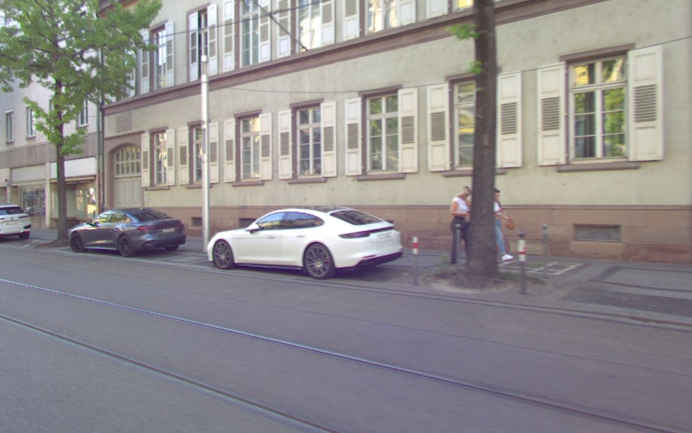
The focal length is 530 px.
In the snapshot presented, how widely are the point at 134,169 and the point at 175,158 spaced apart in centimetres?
369

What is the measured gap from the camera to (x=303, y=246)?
10.8 metres

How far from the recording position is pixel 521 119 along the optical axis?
13.3m

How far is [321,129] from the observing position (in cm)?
1708

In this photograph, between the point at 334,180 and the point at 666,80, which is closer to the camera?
the point at 666,80

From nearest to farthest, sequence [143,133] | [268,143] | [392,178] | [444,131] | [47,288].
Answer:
[47,288] → [444,131] → [392,178] → [268,143] → [143,133]

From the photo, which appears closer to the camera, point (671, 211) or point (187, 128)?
point (671, 211)

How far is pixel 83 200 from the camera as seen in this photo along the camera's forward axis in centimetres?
3019

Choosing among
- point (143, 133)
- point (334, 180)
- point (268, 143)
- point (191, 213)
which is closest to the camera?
point (334, 180)

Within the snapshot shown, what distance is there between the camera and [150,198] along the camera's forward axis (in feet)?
75.2

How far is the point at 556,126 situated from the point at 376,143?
5.56 metres

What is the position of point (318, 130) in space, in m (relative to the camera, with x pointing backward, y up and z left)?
(-20.20, 3.20, 1.09)

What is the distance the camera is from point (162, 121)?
73.4 feet

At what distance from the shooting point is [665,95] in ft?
38.7

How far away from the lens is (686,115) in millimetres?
11577

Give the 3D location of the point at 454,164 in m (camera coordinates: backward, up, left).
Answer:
(-14.67, 1.37, -2.92)

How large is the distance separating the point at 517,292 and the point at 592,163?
5284mm

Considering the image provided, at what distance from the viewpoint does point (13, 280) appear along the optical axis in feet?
34.3

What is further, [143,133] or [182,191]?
[143,133]

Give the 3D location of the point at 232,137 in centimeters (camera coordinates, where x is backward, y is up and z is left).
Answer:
(-1965, 290, 430)

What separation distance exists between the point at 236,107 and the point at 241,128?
0.78 meters

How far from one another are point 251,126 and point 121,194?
9.65 m

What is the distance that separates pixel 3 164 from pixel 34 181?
470cm
